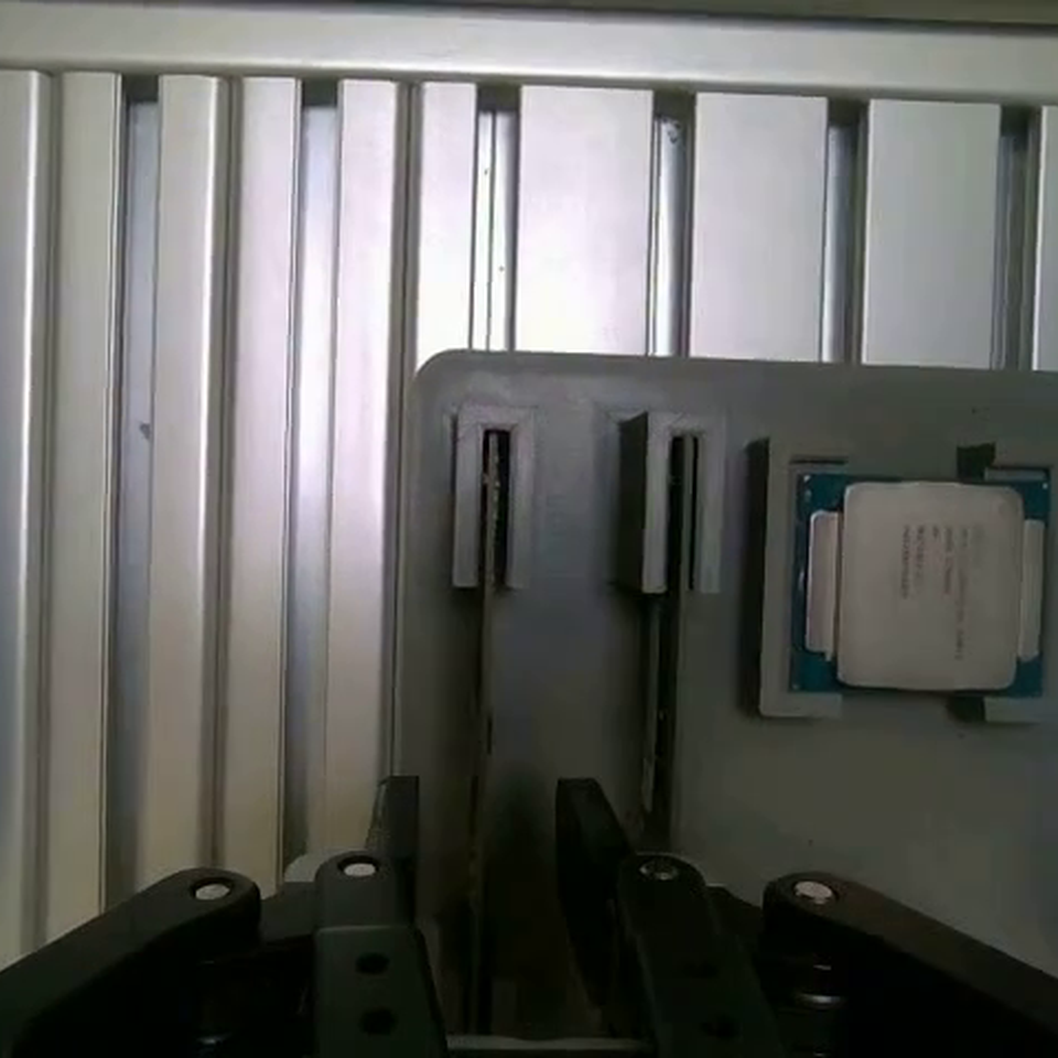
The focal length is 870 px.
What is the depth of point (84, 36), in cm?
19.2
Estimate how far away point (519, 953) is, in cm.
18.7
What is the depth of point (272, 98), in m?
0.19
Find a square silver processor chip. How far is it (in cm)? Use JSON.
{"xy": [933, 549], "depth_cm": 17.4}
